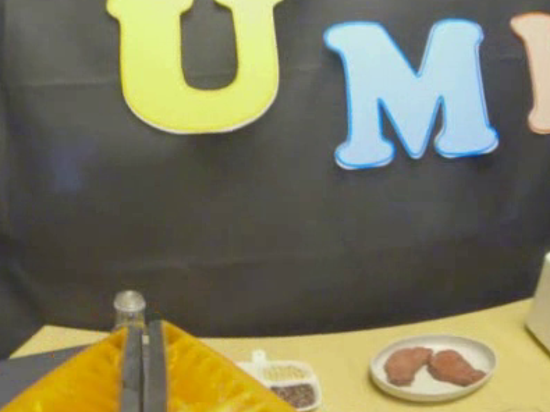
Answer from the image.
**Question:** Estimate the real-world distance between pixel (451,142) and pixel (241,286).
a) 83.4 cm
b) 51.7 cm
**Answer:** b)

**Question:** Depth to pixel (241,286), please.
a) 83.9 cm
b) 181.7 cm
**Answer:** a)

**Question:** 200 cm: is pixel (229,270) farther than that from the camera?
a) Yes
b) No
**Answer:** b)

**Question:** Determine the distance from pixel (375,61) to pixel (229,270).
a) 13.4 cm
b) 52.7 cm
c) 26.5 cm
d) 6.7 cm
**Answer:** b)

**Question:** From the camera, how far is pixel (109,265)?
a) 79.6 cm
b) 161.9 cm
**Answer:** a)

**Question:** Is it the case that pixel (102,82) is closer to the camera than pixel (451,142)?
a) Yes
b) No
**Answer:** a)

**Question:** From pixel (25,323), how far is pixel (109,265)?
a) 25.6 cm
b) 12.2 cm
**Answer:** a)

